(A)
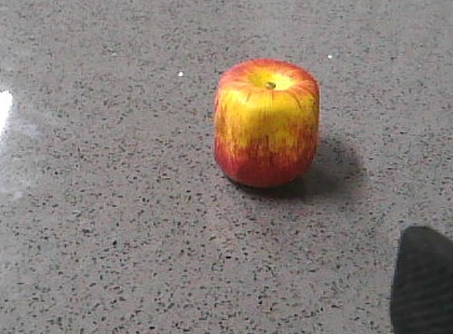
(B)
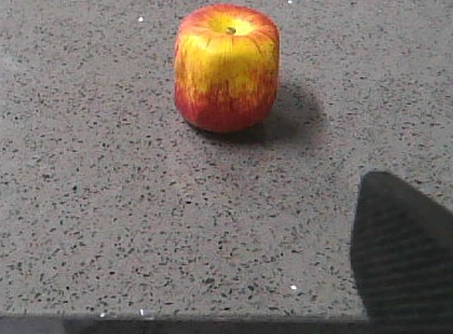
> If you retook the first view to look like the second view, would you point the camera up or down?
down
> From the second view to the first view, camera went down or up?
up
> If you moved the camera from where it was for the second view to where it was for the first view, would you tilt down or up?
up
